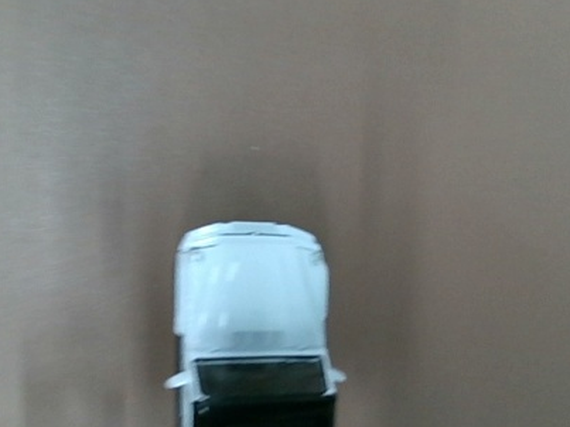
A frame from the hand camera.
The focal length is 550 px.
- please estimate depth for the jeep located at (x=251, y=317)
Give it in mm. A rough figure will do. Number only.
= 172
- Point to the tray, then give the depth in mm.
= tray not visible
